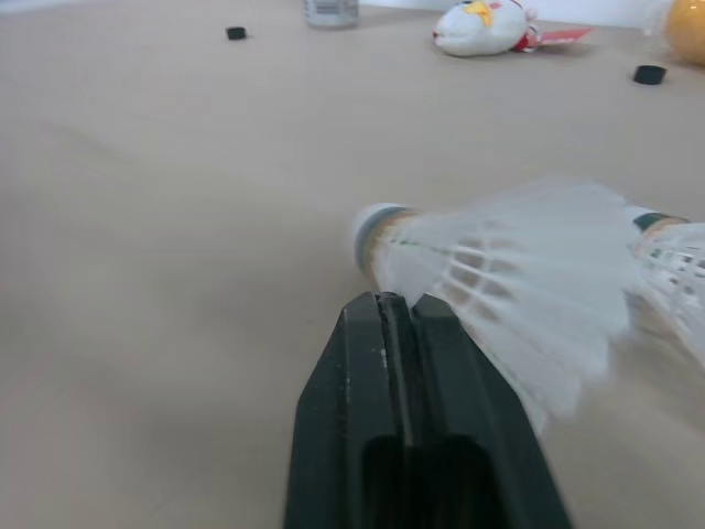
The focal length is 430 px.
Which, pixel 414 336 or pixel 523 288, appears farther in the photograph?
pixel 523 288

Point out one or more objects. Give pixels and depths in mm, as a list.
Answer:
- fragile shuttlecock [496, 276]: 120 mm

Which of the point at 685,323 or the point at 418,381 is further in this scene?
the point at 685,323

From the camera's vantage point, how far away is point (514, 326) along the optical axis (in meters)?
0.113

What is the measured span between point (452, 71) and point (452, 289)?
31.0cm

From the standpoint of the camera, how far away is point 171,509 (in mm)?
91

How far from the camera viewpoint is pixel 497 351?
0.354 feet

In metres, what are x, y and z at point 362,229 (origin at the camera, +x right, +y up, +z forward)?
(0.003, 0.011, 0.139)

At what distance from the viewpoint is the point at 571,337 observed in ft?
0.378

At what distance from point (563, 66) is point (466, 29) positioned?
0.292 feet

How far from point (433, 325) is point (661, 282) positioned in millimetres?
92

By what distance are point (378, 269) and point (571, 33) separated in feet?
1.268

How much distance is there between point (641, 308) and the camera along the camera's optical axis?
0.126 meters

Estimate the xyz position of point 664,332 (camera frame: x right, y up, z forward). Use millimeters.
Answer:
(90, -19, 124)

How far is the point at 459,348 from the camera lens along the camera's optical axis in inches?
2.71

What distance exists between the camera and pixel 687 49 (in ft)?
1.069

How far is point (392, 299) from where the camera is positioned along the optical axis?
88mm

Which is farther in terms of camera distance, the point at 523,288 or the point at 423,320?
the point at 523,288
